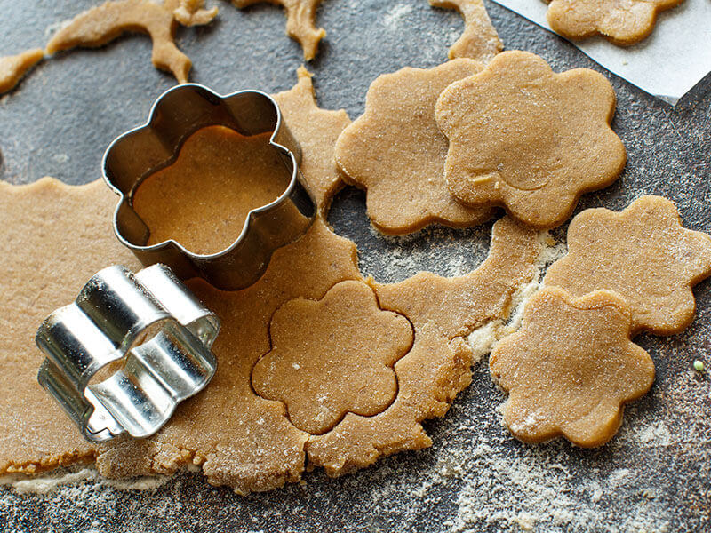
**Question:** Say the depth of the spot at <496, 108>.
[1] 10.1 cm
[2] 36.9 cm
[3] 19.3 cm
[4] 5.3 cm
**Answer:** 2

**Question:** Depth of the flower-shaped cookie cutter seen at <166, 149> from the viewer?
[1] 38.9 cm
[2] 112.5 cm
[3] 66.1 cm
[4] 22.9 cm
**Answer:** 1

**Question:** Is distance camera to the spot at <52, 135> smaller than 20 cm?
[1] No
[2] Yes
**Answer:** 1

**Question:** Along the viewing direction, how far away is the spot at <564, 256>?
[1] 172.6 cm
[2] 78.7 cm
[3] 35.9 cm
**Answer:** 3

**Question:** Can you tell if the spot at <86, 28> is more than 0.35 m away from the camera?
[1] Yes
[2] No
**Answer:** 1

